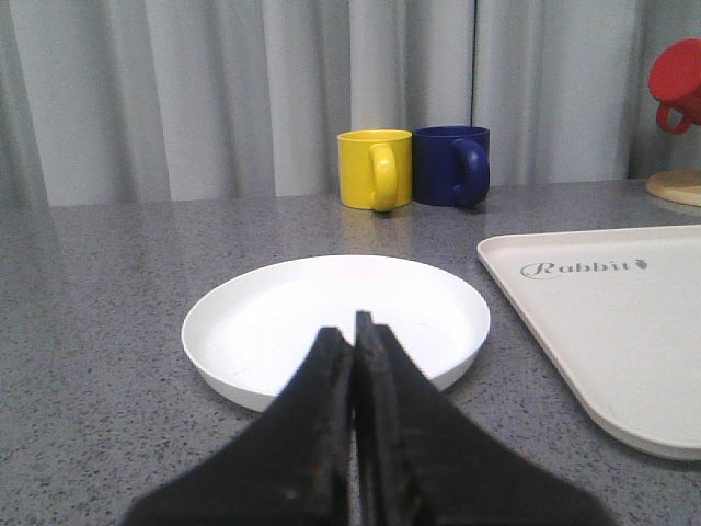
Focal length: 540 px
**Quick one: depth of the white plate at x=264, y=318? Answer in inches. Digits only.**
14.5

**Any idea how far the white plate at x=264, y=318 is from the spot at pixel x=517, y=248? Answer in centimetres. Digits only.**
23.0

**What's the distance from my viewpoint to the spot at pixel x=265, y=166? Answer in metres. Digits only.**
0.719

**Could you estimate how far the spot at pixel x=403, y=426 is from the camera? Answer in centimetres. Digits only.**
7.6

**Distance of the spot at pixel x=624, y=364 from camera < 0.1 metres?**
No.

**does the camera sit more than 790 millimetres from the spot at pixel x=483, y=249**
No.

